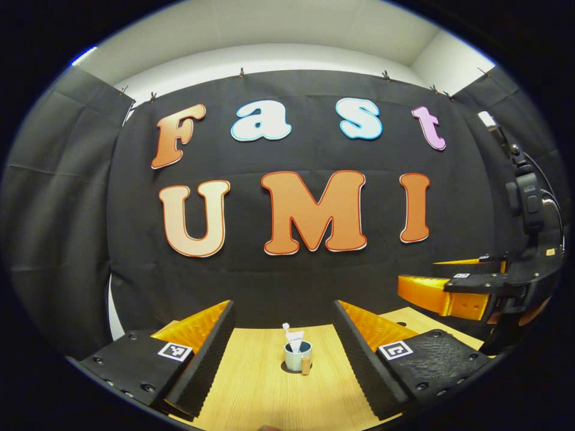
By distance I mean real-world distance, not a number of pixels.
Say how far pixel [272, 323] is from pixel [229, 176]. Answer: About 70.5 cm.
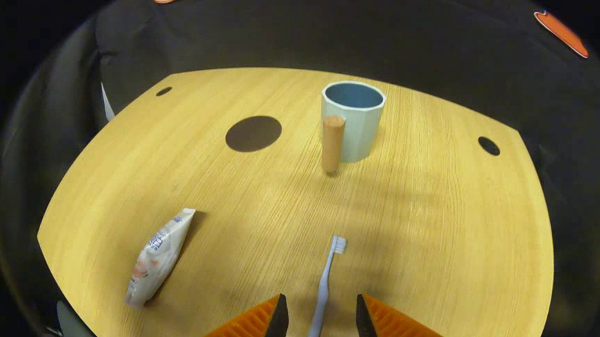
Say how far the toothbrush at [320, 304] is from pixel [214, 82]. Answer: About 52.7 cm.
